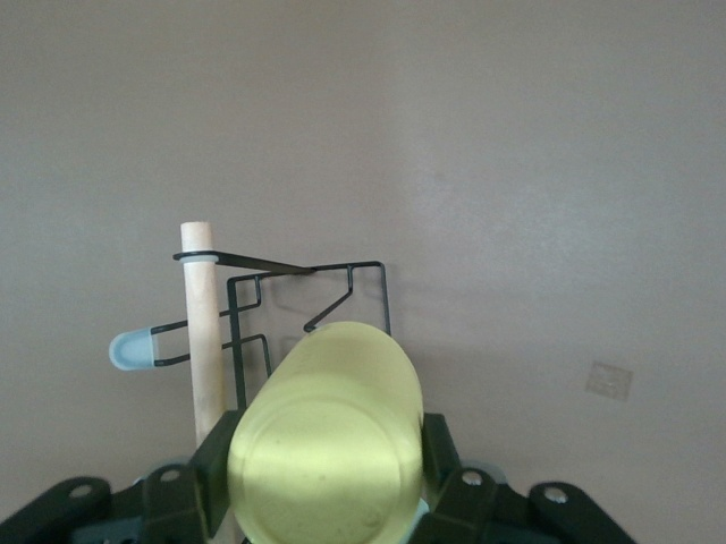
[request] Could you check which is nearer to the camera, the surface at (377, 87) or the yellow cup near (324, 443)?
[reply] yellow cup near (324, 443)
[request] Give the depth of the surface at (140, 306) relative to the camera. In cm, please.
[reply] 38.3
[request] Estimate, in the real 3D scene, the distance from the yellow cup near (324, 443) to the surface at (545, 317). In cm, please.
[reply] 25.7
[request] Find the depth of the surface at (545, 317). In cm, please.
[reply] 33.3
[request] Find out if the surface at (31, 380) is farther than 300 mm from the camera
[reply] Yes
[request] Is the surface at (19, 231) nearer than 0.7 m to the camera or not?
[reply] Yes
